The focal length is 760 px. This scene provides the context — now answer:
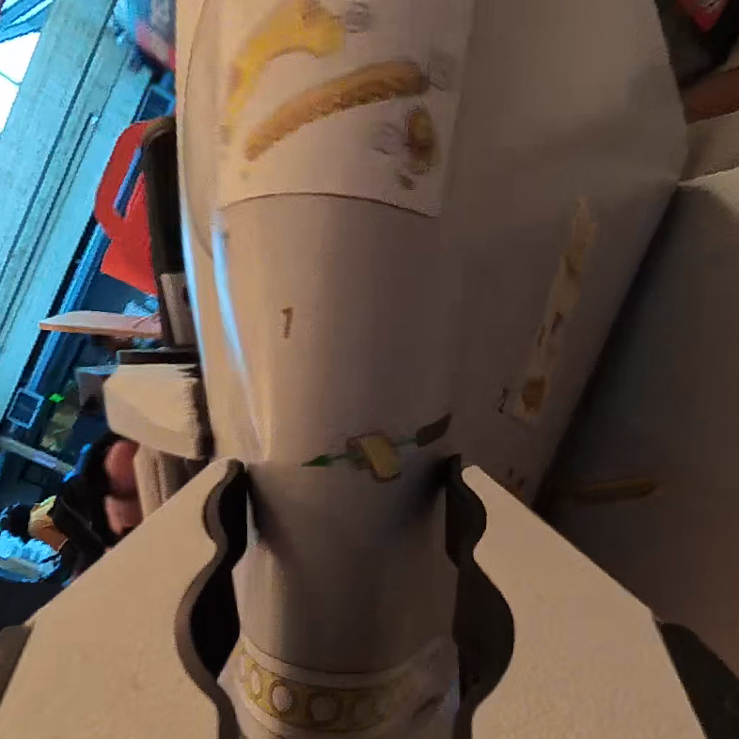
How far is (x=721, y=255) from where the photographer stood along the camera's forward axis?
10.22 inches

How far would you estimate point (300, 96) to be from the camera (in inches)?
5.27

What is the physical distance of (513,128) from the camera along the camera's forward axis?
0.499 ft

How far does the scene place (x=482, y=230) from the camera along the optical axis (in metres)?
0.15

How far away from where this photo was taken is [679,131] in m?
0.24

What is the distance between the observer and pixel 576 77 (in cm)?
16.7

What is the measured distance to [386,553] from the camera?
135 millimetres

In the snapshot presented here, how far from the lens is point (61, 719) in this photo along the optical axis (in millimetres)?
73
